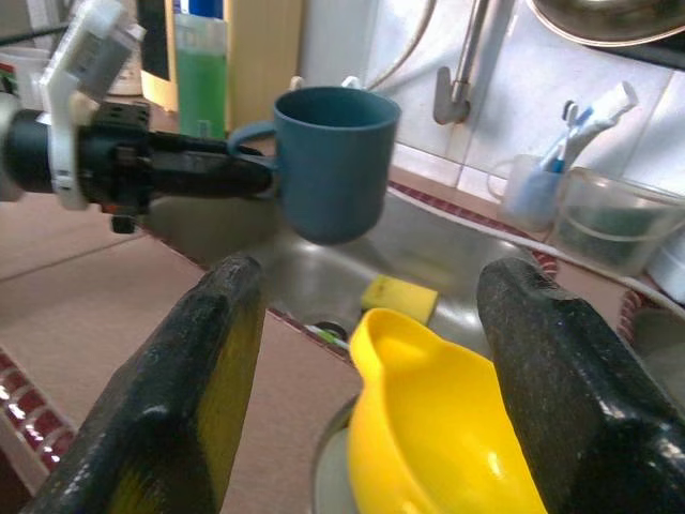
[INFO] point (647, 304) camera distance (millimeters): 449
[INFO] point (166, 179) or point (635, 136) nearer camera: point (166, 179)
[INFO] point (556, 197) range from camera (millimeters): 517
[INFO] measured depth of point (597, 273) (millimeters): 473
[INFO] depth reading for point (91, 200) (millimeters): 247
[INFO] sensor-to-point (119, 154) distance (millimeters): 234
